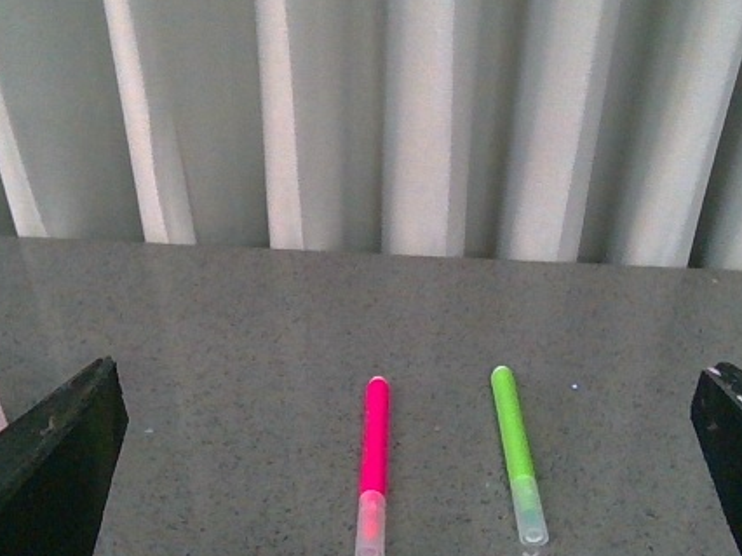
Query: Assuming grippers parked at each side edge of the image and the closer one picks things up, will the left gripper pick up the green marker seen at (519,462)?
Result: no
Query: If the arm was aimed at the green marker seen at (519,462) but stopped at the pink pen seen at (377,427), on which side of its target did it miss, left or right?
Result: left
